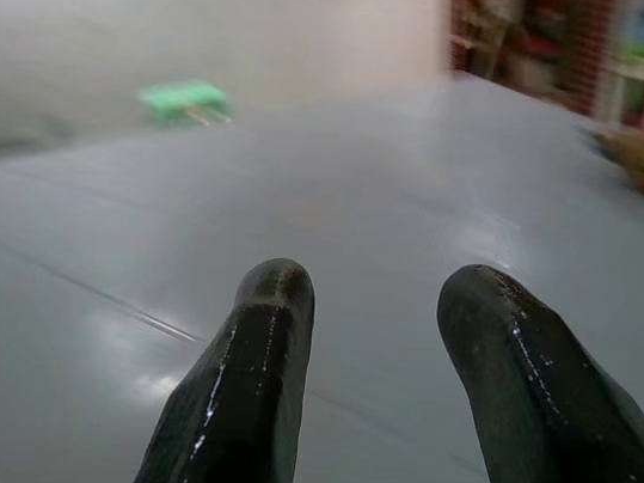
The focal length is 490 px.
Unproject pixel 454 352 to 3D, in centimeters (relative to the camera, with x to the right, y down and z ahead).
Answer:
(2.6, 2.2, 9.4)

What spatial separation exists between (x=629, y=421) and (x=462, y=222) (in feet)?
1.14

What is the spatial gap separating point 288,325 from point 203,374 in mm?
14

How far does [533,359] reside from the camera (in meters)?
0.07

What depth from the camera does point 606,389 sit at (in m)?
0.06

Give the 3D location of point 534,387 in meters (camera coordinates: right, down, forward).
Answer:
(0.029, 0.020, 0.064)

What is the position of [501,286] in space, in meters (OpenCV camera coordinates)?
(0.031, 0.008, 0.083)

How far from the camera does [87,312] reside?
0.35 metres

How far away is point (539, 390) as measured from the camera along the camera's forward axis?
0.06m

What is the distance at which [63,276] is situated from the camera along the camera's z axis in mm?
402

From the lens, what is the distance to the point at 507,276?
0.09m

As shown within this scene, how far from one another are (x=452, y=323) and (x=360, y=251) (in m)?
0.28

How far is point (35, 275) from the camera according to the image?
409mm

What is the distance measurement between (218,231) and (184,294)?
3.73 inches

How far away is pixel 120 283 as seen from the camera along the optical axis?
37.9 cm

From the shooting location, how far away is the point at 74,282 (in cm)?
39.3
